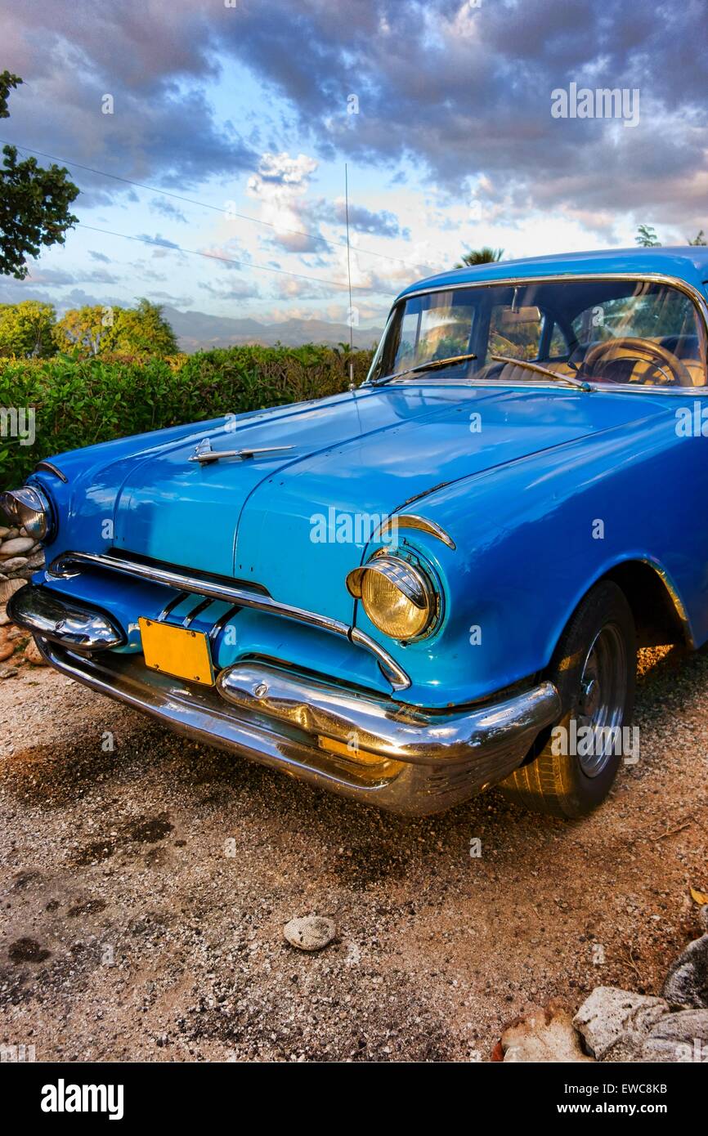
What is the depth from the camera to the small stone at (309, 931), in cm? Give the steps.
Edge pixels: (282, 934), (336, 934)
True span across the line of sight ≈ 14.5 cm
Span in the image = 336 − 282 = 54 px
Focal length ≈ 760 px
Depth = focal length × true span / span in the image = 760 × 14.5 / 54 = 204.1 cm
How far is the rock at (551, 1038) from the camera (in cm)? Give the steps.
Edge pixels: (499, 1058), (592, 1058)
True span across the line of sight ≈ 20.9 cm
Span in the image = 592 − 499 = 93 px
Depth = focal length × true span / span in the image = 760 × 20.9 / 93 = 170.8 cm
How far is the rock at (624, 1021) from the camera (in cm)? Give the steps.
Edge pixels: (583, 1044), (666, 1003)
True span across the line of sight ≈ 20.8 cm
Span in the image = √((666 − 583)² + (1044 − 1003)²) = 93 px
Depth = focal length × true span / span in the image = 760 × 20.8 / 93 = 170.0 cm
